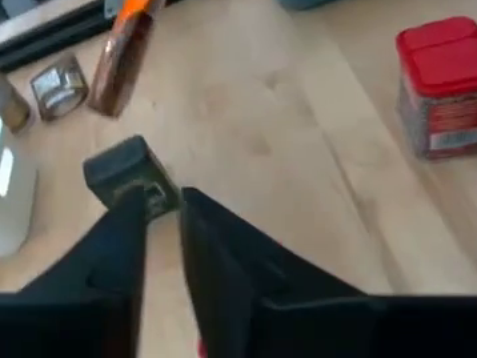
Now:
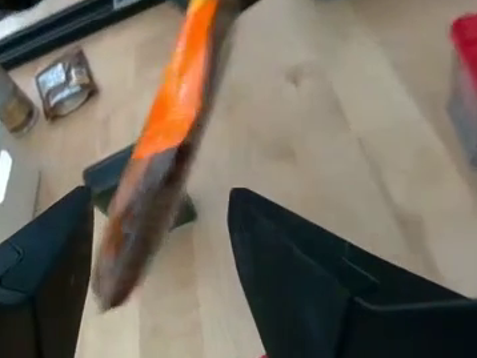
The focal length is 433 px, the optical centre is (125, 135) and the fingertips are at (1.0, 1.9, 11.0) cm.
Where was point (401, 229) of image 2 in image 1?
[359, 211]
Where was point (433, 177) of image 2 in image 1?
[385, 166]
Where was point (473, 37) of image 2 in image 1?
[414, 47]
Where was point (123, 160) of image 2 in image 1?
[124, 150]
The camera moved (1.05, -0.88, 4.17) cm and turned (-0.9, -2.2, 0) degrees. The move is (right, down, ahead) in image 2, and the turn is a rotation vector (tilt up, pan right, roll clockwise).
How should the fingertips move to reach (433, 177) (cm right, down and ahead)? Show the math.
Same point in image 1: (385, 166)
Lens distortion: small
Without the rotation = (385, 166) rotated by (0.9, 2.2, 0) degrees = (408, 160)
Disparity in x = 408 − 433 = -25 px
Pixels from centre = 408 − 125 = 283 px
Depth = (focal length × move right − pixels from centre × move ahead) ÷ disparity = (433 × 1.05 − 283 × 4.17) ÷ (-25) = (454.65 − 1180.11) ÷ (-25) = -725.46 ÷ (-25) = 29.0 cm
Right of the camera ≈ 20.9 cm
Down from the camera ≈ 2.8 cm
Offset = (right, down, depth) − fingertips = (20.9, 2.8, 29.0) − (1.0, 1.9, 11.0) = (19.9, 0.9, 18.0) cm
Between the fingers? no
